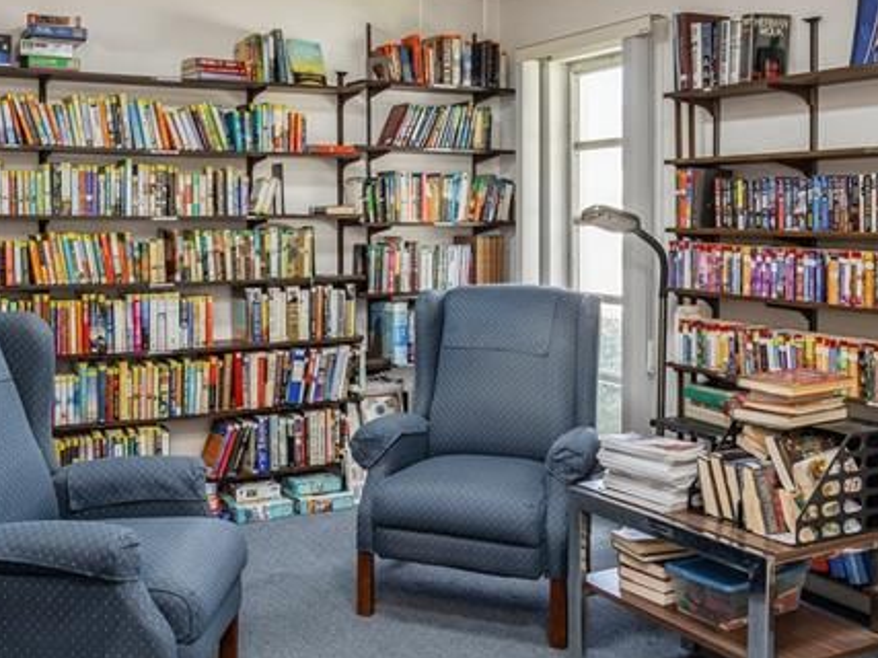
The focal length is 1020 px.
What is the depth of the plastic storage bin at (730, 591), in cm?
266.6
